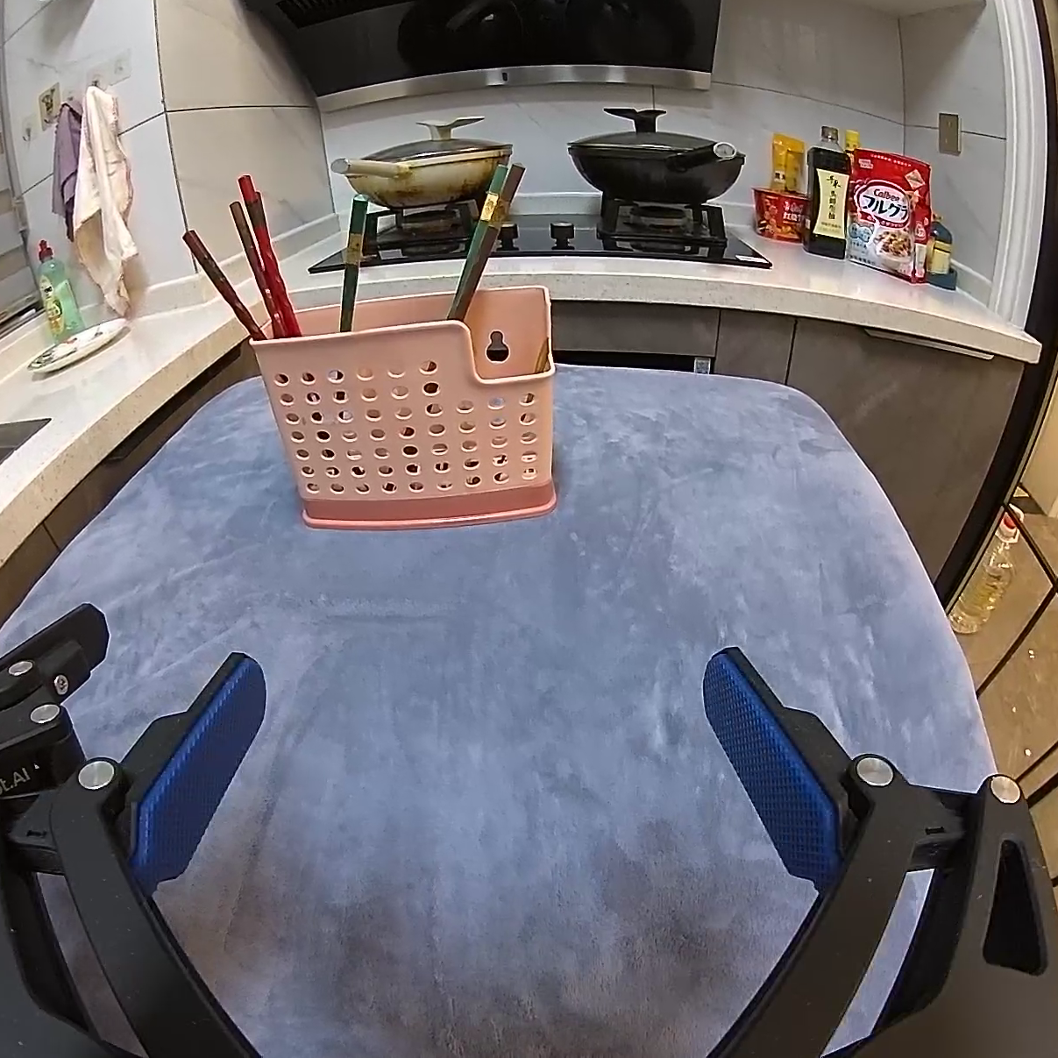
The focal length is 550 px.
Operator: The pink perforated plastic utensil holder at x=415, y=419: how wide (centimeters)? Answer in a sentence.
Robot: Side to side, the width of the pink perforated plastic utensil holder at x=415, y=419 is about 17.9 cm.
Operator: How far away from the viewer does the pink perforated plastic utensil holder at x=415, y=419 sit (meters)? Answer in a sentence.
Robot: The distance from the camera to the pink perforated plastic utensil holder at x=415, y=419 is 0.331 m.
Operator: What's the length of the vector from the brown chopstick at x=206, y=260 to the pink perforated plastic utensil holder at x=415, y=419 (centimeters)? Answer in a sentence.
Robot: The brown chopstick at x=206, y=260 and the pink perforated plastic utensil holder at x=415, y=419 sit about 16.8 cm from each other.
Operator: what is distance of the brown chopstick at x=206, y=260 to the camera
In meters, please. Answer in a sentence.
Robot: The range from the camera to the brown chopstick at x=206, y=260 is 0.273 m.
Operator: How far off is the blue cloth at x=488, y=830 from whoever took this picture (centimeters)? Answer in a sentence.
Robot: The range from the camera to the blue cloth at x=488, y=830 is 21.4 cm.
